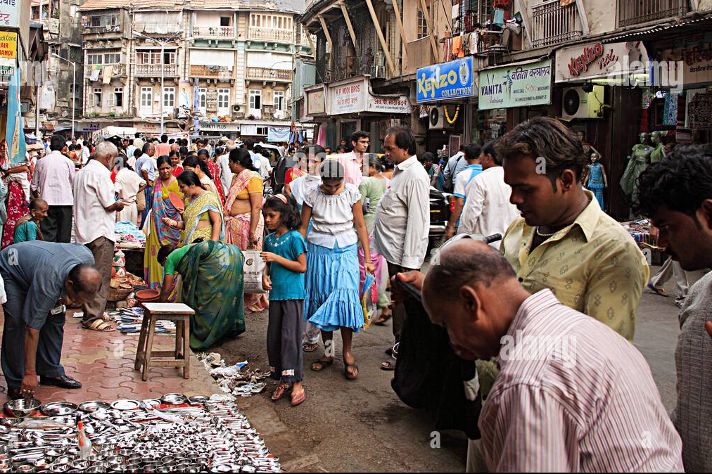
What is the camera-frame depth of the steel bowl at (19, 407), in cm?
481.6
